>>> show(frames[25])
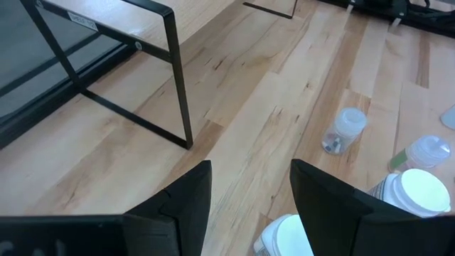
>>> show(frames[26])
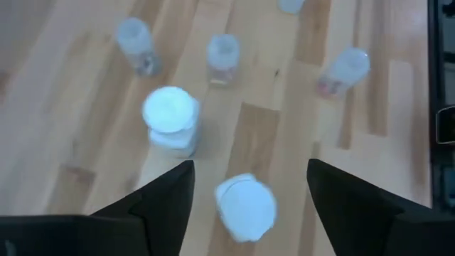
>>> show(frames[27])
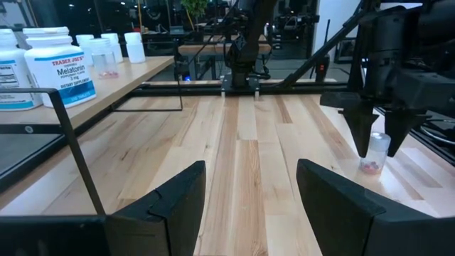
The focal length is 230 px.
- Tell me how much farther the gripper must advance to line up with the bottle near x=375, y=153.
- 22.9 cm
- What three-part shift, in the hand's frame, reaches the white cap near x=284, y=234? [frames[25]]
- 3.1 cm right, 7.7 cm down and 3.8 cm forward
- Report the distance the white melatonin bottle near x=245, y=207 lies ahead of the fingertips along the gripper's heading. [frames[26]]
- 3.6 cm
